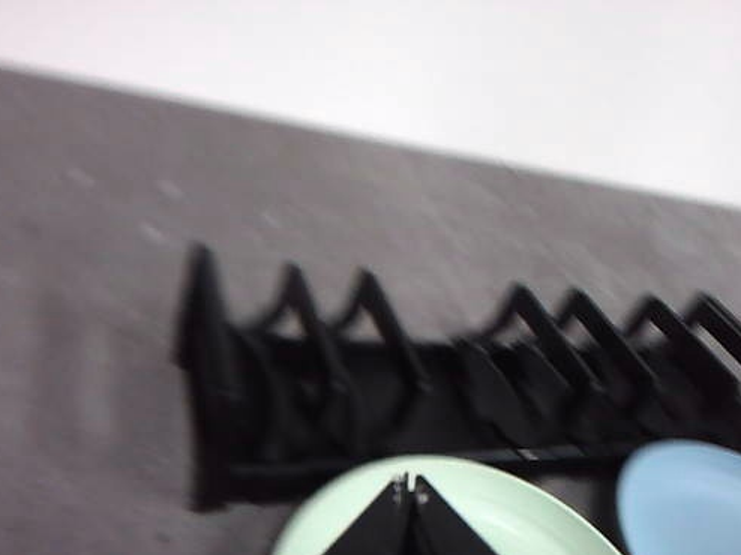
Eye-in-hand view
How far sideways must you move the gripper to be aligned with the green plate seen at <518, 548>?
2.3 in right, approximately.
Along the gripper's pointing direction, would the green plate seen at <518, 548> lie beyond a 10 in advance?
no
